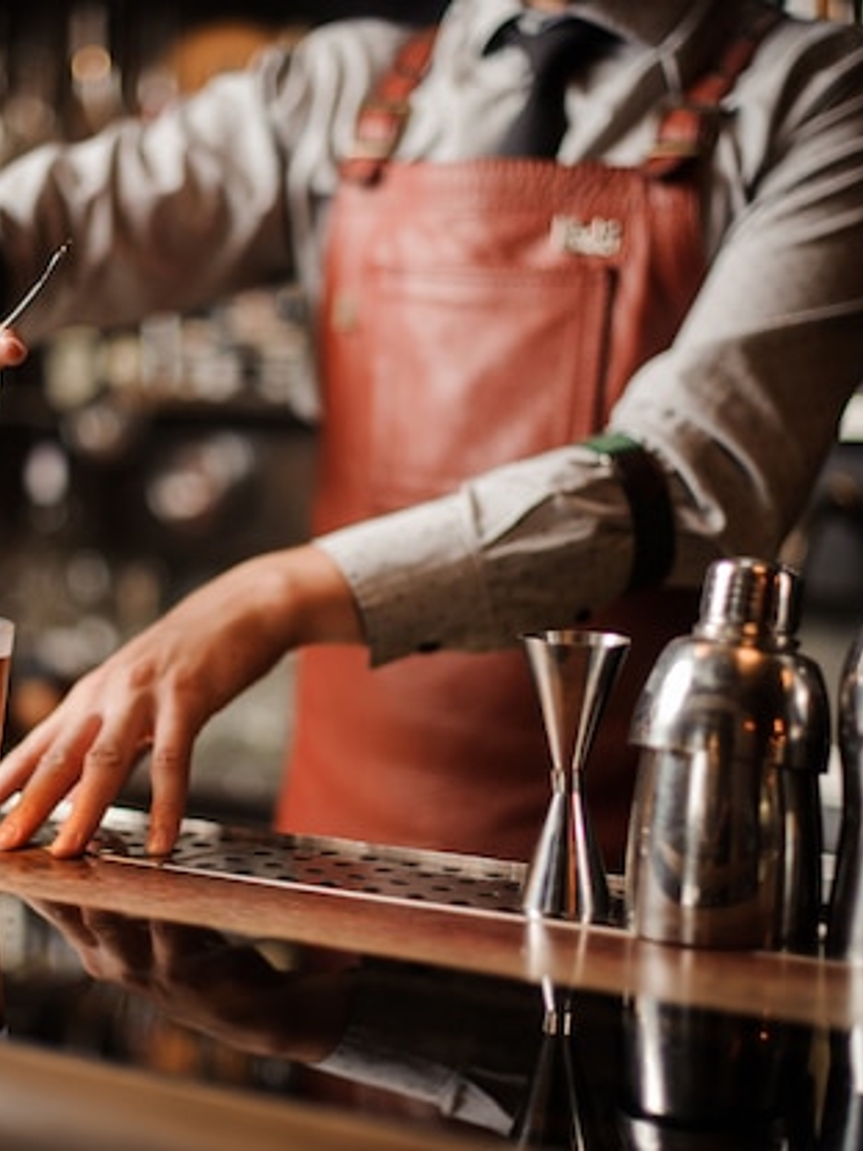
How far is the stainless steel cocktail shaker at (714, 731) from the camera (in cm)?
105.5
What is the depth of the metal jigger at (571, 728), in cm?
114.9
